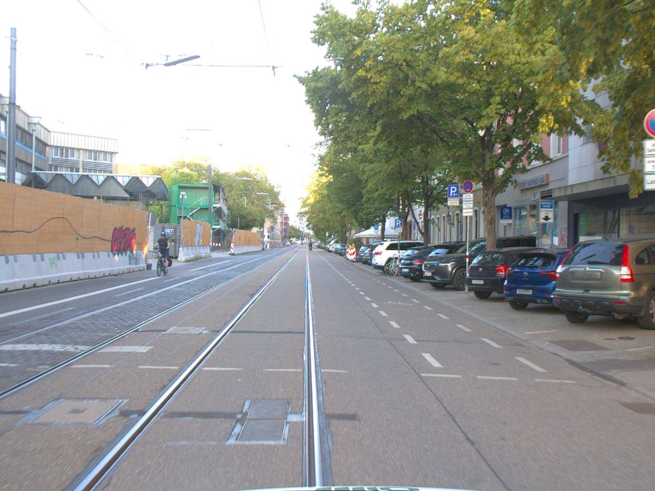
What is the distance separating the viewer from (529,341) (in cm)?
1150

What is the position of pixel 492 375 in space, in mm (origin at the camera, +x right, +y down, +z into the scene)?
(2051, 1537, 8227)

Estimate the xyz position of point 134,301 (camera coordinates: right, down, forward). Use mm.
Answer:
(-4782, 1326, 16406)

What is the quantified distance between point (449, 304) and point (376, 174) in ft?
56.9

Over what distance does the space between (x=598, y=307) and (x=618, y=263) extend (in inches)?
34.3

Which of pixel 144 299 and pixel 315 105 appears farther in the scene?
pixel 315 105

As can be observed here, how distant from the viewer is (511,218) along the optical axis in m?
34.3

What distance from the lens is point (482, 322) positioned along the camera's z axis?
14.3 m

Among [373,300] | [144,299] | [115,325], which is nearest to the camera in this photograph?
[115,325]

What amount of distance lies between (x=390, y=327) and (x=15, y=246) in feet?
42.3

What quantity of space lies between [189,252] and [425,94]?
35005 millimetres

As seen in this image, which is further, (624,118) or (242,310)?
(242,310)

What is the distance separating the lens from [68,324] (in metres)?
11.9

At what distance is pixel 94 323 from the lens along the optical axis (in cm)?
1204

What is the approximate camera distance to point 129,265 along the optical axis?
106 ft

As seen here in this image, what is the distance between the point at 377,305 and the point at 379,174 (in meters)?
18.3

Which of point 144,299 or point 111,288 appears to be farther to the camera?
point 111,288

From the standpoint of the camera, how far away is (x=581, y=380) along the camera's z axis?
8.15m

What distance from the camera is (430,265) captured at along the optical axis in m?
22.6

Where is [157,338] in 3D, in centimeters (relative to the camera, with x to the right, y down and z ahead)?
(-266, 139, 1038)

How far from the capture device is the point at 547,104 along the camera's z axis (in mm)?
15637

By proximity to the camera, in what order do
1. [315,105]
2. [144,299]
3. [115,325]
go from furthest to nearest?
[315,105] > [144,299] > [115,325]

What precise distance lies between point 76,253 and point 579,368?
20647 millimetres
